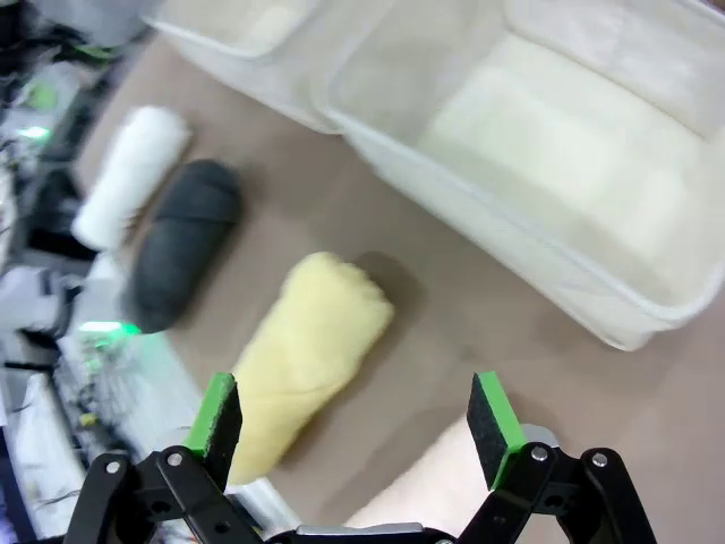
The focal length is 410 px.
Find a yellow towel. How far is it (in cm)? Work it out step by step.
Position in the image: (331, 314)
Opposite edges: (248, 345), (329, 398)
Span in the image = sqrt((329 - 248)^2 + (398 - 345)^2) = 97 px
Real span: about 7.8 cm
Depth = focal length * real span / span in the image = 410 * 7.8 / 97 = 33.0 cm
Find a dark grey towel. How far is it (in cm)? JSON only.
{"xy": [199, 210], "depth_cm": 39.1}
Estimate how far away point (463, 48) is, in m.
0.34
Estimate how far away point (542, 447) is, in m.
0.10
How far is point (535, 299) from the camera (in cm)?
30.3
